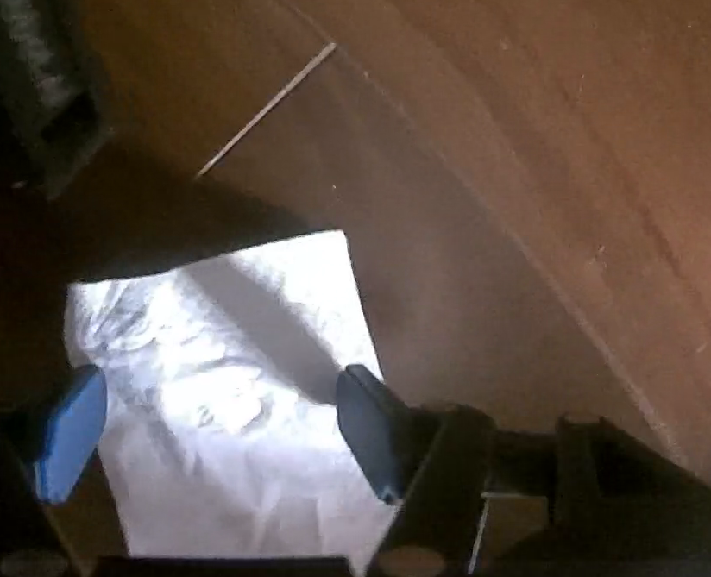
**Question:** Let me check the distance from the spot at pixel (x=394, y=297) to the flat white paper at (x=239, y=403). In millimetres, please. Return JSON.
**Answer:** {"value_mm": 58}

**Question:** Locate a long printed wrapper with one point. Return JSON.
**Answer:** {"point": null}

**Question:** The spot at pixel (x=443, y=84) and the spot at pixel (x=673, y=364): which of them is farther from the lens? Return JSON.
**Answer:** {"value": "spot at pixel (x=673, y=364)"}

